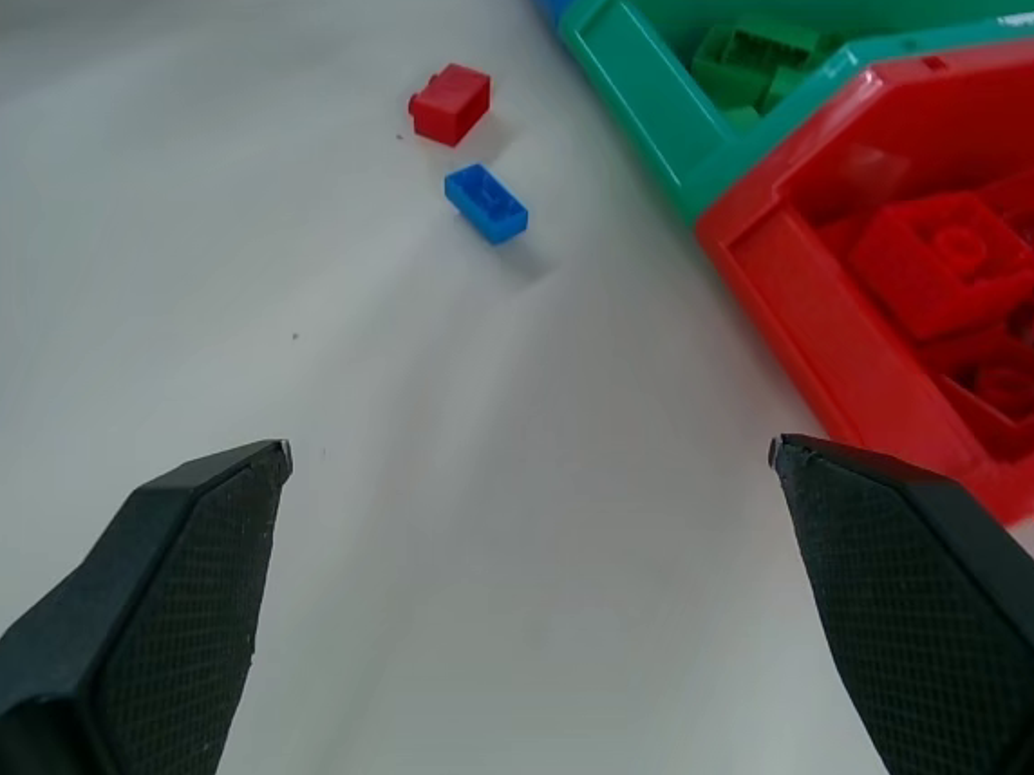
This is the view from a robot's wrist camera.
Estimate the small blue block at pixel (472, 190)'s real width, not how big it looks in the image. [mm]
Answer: Close to 17 millimeters.
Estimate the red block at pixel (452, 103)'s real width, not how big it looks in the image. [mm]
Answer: Close to 23 millimeters.
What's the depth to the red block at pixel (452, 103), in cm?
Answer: Around 27.3 centimeters.
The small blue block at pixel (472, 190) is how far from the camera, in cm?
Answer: Looks like 25.2 centimeters.
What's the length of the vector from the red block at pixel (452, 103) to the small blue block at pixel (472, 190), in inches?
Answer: ~1.8 inches
